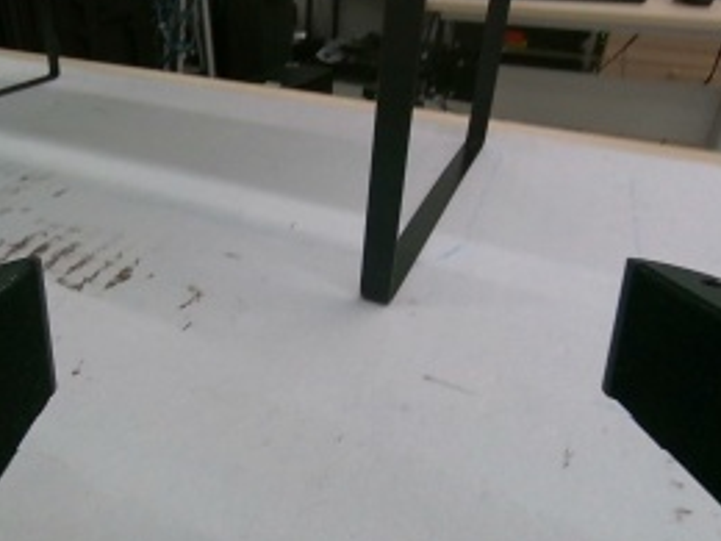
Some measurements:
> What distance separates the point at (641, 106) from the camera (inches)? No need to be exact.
62
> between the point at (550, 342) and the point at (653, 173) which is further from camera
point at (653, 173)
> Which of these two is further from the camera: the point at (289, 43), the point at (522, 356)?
point at (289, 43)
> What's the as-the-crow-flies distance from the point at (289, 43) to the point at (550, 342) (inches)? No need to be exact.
102
